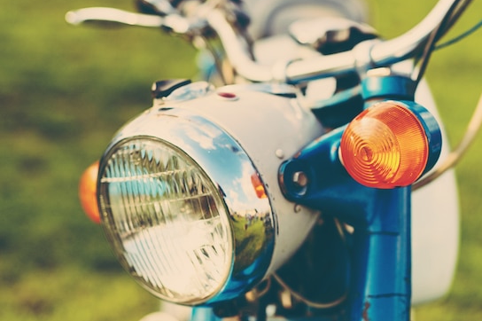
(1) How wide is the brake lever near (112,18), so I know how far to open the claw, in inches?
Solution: 0.7 in.
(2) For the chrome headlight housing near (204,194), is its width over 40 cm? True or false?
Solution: False.
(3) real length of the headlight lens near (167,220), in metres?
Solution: 0.156 m.
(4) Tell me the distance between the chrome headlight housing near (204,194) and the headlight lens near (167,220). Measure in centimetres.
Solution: 5.5 cm.
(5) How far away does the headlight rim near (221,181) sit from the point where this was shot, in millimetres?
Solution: 861 mm.
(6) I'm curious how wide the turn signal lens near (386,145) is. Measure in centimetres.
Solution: 8.2 cm.
